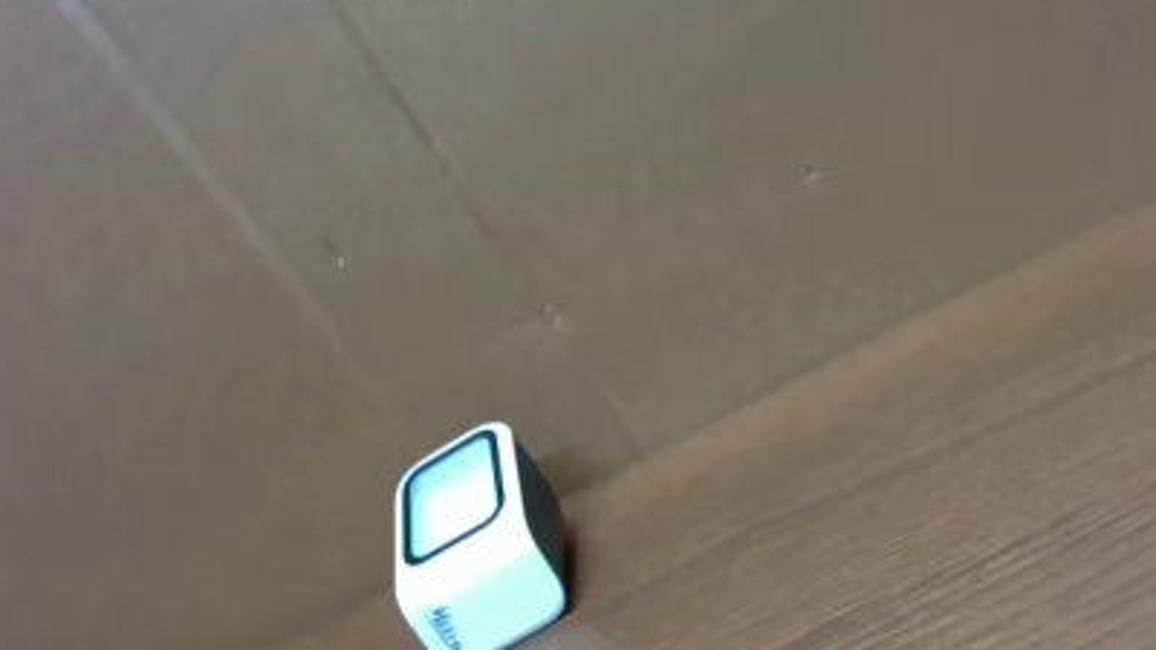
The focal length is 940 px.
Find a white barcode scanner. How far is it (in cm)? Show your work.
Position in the image: (484, 593)
Opposite edges: (394, 592), (555, 502)
Size in pixels = √((555 − 394)² + (592 − 502)²) = 184 px
Actual size ≈ 10.8 cm
Depth = focal length × actual size / size in pixels = 940 × 10.8 / 184 = 55.2 cm
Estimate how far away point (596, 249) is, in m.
0.616
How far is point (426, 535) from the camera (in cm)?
55.7
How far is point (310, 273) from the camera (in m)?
0.631
